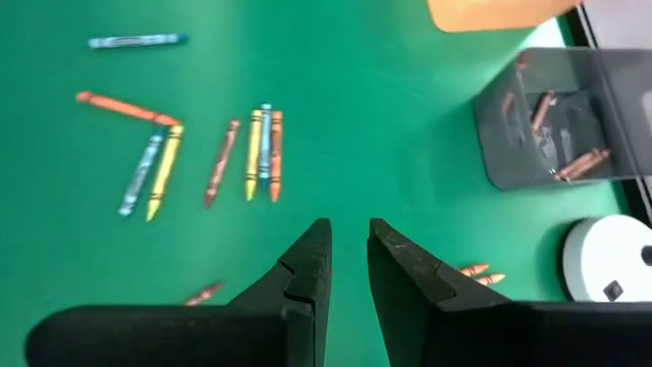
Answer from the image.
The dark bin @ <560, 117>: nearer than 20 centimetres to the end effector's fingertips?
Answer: no
